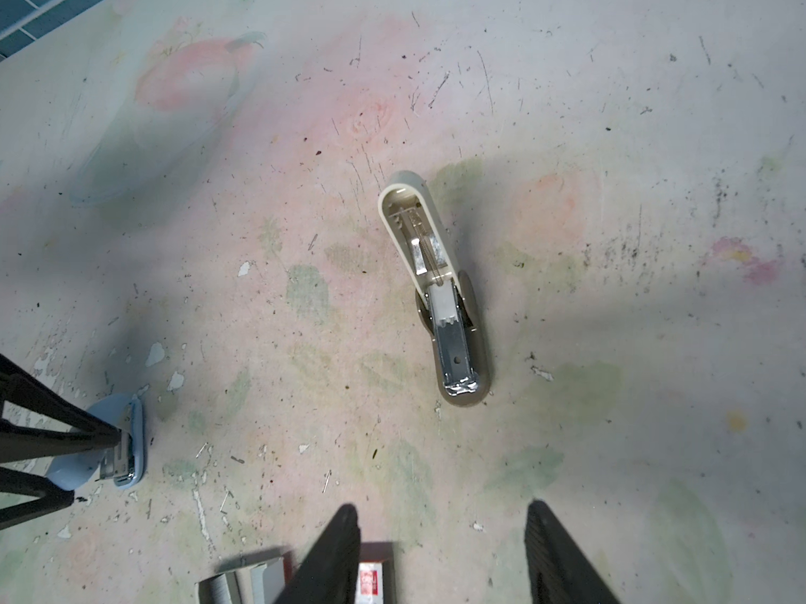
### Would you say the gripper sits to the left of the white-and-red box at (374,587)? (Y/N)
N.

### Compared with the beige stapler at (437,290), is the staples at (218,593) further right or left in the photo?
Left.

### For reaching the beige stapler at (437,290), does the white-and-red box at (374,587) go up or down in the picture?
Up.

### I need the gripper to get closer to the staples at (218,593). In the image, should it go down or up?
Down.

